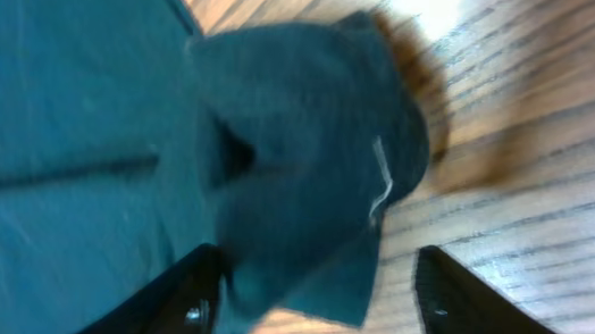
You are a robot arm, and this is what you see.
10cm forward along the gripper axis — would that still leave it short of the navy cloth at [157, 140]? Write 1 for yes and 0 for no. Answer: 0
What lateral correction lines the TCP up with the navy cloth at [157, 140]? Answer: Left by 6.4cm
